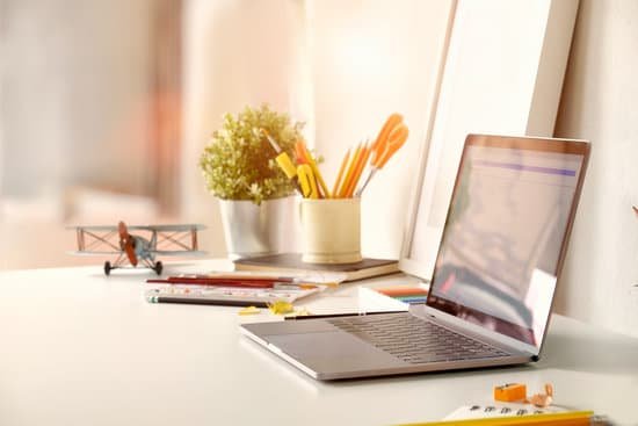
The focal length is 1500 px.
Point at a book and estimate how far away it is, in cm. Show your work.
Pixel: (226, 294)
Edge pixels: (145, 294), (317, 291)
Span in the image = √((317 − 145)² + (294 − 291)²) = 172 px
Actual span ≈ 20.5 cm
Distance = focal length × actual span / span in the image = 1500 × 20.5 / 172 = 178.8 cm
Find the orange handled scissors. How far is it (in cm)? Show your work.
Pixel: (385, 146)
Edge pixels: (359, 195), (401, 117)
Span in the image = √((401 − 359)² + (195 − 117)²) = 89 px
Actual span ≈ 11.9 cm
Distance = focal length × actual span / span in the image = 1500 × 11.9 / 89 = 200.6 cm
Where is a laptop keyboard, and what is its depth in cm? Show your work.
Pixel: (415, 338)
Edge pixels: (330, 322), (506, 354)
Span in the image = √((506 − 330)² + (354 − 322)²) = 179 px
Actual span ≈ 18.5 cm
Distance = focal length × actual span / span in the image = 1500 × 18.5 / 179 = 155.0 cm
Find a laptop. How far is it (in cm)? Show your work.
Pixel: (464, 274)
Edge pixels: (318, 378), (586, 166)
Span in the image = √((586 − 318)² + (378 − 166)²) = 342 px
Actual span ≈ 35.5 cm
Distance = focal length × actual span / span in the image = 1500 × 35.5 / 342 = 155.7 cm
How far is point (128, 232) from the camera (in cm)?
206.5
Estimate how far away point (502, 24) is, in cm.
183.2
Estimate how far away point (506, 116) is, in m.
1.804
